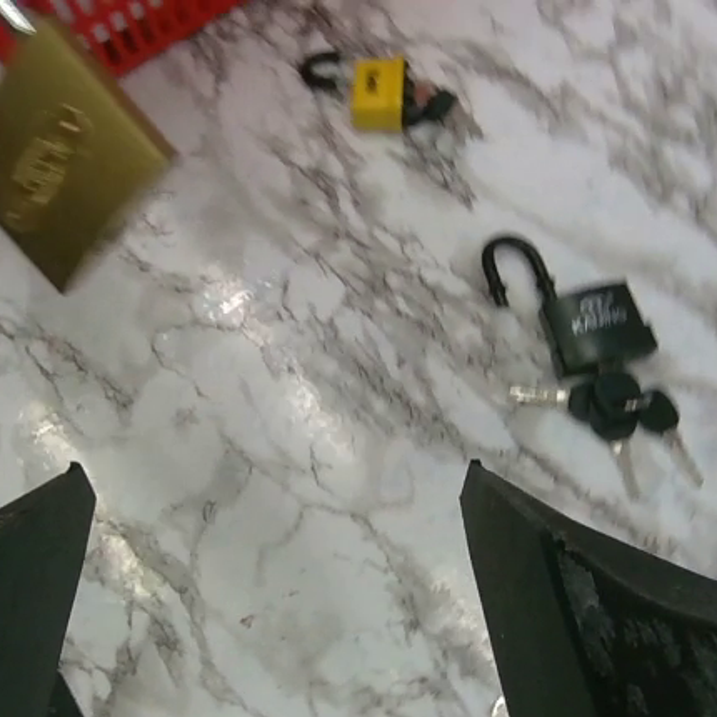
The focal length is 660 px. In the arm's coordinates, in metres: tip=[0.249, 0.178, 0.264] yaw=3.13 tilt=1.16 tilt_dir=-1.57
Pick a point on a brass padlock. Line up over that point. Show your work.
Brass padlock: pixel (65, 150)
Spot straight below the gripper: (309, 557)
Error right in the image ≈ -0.059 m
Error up in the image ≈ 0.098 m
Image right, in the arm's axes = (cos(yaw), sin(yaw)) = (cos(3.13), sin(3.13)) = (-1.000, 0.012)
Image up, in the arm's axes = (-sin(yaw), cos(yaw)) = (-0.012, -1.000)
Move = error right · image right + error up · image up = -0.059 · (-1.000, 0.012) + 0.098 · (-0.012, -1.000) = (0.058, -0.099) m
Target = tip + move = (0.249, 0.178) + (0.058, -0.099) = (0.307, 0.079) m
Length of the move = √(0.058² + (-0.099)²) = 0.115 m
Already lined up (within 0.02 m)? 0.115 ≥ 0.02, so no
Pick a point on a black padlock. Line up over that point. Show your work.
Black padlock: pixel (589, 325)
Spot straight below the gripper: (309, 557)
Error right in the image ≈ 0.170 m
Error up in the image ≈ 0.129 m
Image right, in the arm's axes = (cos(yaw), sin(yaw)) = (cos(3.13), sin(3.13)) = (-1.000, 0.012)
Image up, in the arm's axes = (-sin(yaw), cos(yaw)) = (-0.012, -1.000)
Move = error right · image right + error up · image up = 0.170 · (-1.000, 0.012) + 0.129 · (-0.012, -1.000) = (-0.172, -0.127) m
Target = tip + move = (0.249, 0.178) + (-0.172, -0.127) = (0.077, 0.051) m
Length of the move = √((-0.172)² + (-0.127)²) = 0.214 m
Already lined up (within 0.02 m)? 0.214 ≥ 0.02, so no
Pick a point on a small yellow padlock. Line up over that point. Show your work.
Small yellow padlock: pixel (379, 87)
Spot straight below the gripper: (309, 557)
Error right in the image ≈ 0.053 m
Error up in the image ≈ 0.304 m
Image right, in the arm's axes = (cos(yaw), sin(yaw)) = (cos(3.13), sin(3.13)) = (-1.000, 0.012)
Image up, in the arm's axes = (-sin(yaw), cos(yaw)) = (-0.012, -1.000)
Move = error right · image right + error up · image up = 0.053 · (-1.000, 0.012) + 0.304 · (-0.012, -1.000) = (-0.057, -0.303) m
Target = tip + move = (0.249, 0.178) + (-0.057, -0.303) = (0.192, -0.125) m
Length of the move = √((-0.057)² + (-0.303)²) = 0.308 m
Already lined up (within 0.02 m)? 0.308 ≥ 0.02, so no
